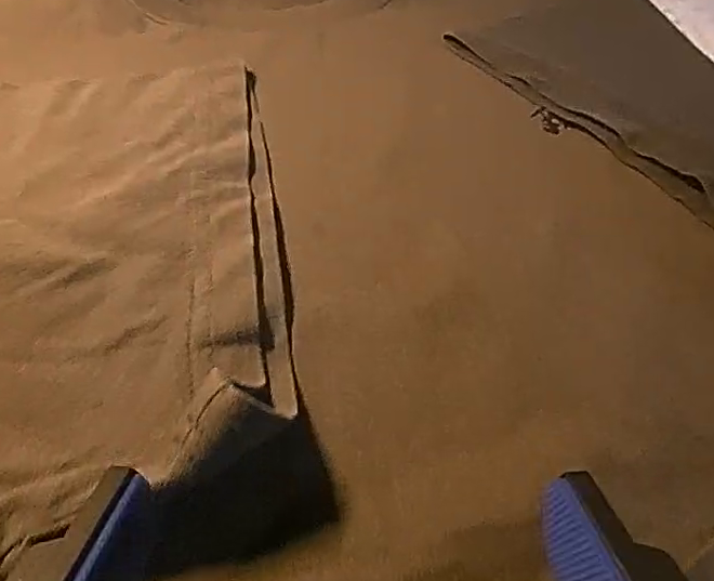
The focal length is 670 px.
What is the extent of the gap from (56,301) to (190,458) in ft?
0.223

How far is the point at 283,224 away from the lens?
208 mm

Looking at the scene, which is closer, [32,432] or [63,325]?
[32,432]

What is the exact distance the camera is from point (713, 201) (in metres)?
0.248

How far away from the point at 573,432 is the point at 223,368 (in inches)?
3.80

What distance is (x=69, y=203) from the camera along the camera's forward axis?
0.197 m

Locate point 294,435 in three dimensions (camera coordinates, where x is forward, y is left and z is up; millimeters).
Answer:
(160, 15, -36)

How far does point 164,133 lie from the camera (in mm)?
226

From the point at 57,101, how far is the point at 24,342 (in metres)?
0.118

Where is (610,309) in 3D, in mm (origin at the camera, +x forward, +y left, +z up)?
(204, -83, -6)

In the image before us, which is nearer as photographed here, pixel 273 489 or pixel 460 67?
pixel 273 489

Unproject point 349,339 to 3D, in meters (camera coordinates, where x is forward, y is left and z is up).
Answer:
(0.183, 0.002, -0.014)

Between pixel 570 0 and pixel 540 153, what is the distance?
0.170 meters

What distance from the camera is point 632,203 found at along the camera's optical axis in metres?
0.242

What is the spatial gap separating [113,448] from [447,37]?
0.811ft

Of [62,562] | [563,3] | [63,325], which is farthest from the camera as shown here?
[563,3]

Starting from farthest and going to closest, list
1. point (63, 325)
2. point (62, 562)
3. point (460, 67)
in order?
point (460, 67), point (63, 325), point (62, 562)

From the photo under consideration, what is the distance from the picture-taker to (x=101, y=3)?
0.885 ft

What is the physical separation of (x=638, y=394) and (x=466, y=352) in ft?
0.181

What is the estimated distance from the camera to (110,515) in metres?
0.092

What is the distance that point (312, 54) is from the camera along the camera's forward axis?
0.905ft

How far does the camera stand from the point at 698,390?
187 millimetres
